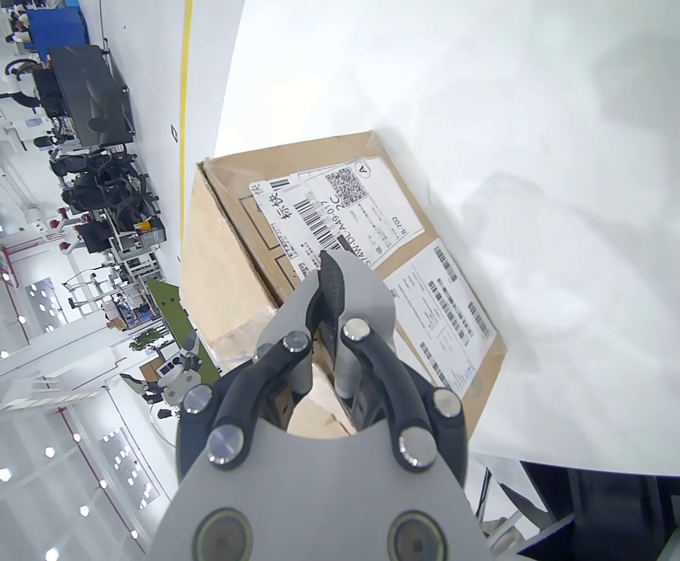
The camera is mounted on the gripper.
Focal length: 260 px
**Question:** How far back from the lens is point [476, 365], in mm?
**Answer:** 181 mm.

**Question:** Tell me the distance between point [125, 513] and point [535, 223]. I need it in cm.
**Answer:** 755.5 cm.

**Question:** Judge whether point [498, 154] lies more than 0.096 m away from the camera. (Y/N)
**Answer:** Y.

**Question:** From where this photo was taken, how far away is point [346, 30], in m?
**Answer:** 0.200 m.

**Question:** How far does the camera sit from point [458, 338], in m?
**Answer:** 0.182 m.

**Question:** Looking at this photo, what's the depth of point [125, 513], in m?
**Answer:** 4.313 m.

